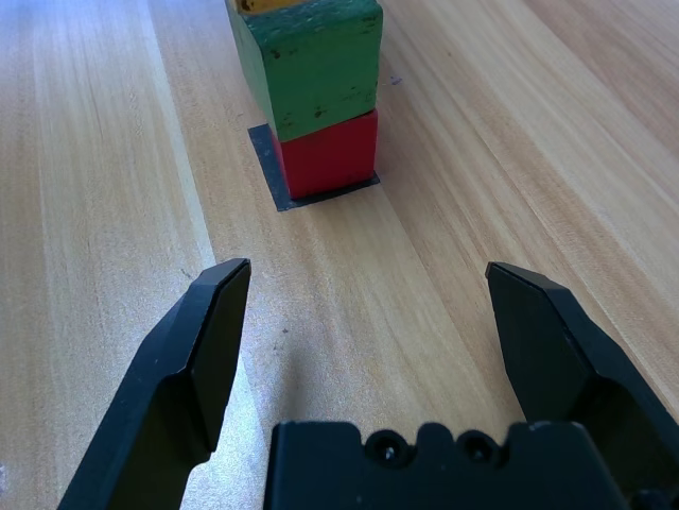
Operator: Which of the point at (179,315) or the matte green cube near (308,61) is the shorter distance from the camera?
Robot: The point at (179,315), it seems.
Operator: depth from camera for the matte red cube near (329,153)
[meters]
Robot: It's 0.175m away.
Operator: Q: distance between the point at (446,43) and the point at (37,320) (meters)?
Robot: Estimated: 0.251m.
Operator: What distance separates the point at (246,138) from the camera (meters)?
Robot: 0.213m, roughly.
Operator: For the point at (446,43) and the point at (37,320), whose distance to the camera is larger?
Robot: the point at (446,43)
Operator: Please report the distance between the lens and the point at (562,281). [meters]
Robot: It's about 0.170m away.
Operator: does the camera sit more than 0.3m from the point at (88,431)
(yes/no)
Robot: No
